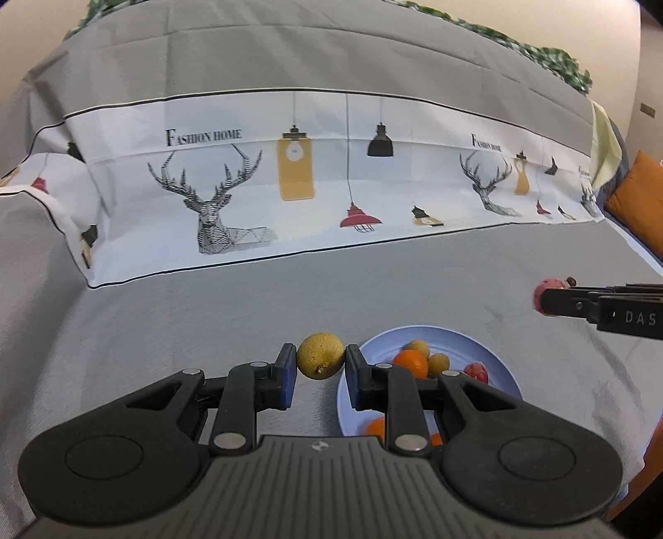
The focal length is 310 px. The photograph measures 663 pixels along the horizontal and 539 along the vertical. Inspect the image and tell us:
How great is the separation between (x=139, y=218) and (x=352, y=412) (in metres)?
0.43

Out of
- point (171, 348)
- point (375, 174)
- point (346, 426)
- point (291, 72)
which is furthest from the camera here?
point (375, 174)

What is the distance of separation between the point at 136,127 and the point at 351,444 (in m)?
0.52

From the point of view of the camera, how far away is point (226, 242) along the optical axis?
0.46 meters

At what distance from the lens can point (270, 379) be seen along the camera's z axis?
0.11 meters

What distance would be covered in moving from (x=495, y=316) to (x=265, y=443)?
415 mm

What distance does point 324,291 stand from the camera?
1.312ft

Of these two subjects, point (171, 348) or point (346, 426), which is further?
point (171, 348)

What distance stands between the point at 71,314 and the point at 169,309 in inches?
5.52

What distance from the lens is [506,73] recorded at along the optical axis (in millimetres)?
546

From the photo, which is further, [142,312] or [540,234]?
[540,234]

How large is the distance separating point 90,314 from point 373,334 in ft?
1.19

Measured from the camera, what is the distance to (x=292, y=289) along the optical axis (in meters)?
0.40

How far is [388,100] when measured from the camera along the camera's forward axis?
510 millimetres

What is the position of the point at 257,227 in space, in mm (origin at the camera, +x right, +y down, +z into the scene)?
(-108, -81, 493)

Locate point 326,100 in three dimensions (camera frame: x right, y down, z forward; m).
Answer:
(0.007, -0.312, 0.483)

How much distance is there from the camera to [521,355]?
1.085ft

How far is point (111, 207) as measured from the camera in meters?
0.40

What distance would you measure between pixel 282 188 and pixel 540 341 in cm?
48.1

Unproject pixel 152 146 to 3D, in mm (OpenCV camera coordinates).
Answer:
(-271, -209, 405)

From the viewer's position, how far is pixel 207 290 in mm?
378

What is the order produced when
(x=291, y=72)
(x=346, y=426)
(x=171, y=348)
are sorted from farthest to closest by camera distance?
(x=291, y=72)
(x=171, y=348)
(x=346, y=426)

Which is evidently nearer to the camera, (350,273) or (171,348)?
(171,348)
